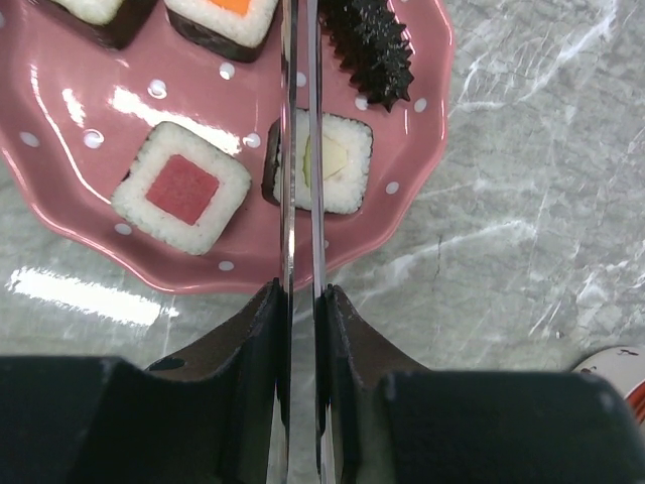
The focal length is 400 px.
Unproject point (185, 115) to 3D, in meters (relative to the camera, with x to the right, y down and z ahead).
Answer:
(-0.059, -0.056, 0.170)

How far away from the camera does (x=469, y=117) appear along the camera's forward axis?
21.6 centimetres

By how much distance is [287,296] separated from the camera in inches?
5.55

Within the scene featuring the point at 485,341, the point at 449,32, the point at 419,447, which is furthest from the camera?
the point at 485,341

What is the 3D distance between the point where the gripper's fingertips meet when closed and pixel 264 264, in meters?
0.044

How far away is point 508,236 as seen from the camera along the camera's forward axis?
23.1cm

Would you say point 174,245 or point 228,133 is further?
point 228,133

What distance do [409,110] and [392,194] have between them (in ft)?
0.138

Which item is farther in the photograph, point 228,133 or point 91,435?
point 228,133

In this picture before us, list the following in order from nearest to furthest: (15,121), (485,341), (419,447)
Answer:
(419,447) → (15,121) → (485,341)

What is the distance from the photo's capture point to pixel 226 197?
0.154 m

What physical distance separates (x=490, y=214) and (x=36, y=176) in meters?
0.221

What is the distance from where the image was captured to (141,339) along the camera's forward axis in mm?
183

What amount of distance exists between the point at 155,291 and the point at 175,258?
22 mm

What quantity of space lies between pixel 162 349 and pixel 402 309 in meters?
0.124

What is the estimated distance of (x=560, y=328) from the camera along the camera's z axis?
248mm

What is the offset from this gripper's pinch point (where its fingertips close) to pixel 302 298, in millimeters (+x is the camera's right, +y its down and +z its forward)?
(-3, 10, 52)

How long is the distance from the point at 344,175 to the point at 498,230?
0.373 feet

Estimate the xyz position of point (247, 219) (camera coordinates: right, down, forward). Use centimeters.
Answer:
(-3.4, -1.2, 18.2)

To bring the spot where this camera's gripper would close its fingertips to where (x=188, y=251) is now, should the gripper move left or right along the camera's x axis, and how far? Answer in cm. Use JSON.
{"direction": "left", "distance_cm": 4.5}

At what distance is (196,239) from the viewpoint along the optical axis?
153 millimetres

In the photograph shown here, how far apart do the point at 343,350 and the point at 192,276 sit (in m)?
0.106

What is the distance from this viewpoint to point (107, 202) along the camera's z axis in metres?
0.166

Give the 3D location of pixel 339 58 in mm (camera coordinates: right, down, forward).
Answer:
(9, -88, 186)

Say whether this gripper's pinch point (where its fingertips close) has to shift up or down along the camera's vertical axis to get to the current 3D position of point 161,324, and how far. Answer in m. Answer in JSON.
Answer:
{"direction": "down", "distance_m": 0.020}

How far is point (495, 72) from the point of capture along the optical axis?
0.218 m

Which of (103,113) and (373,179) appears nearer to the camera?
(103,113)
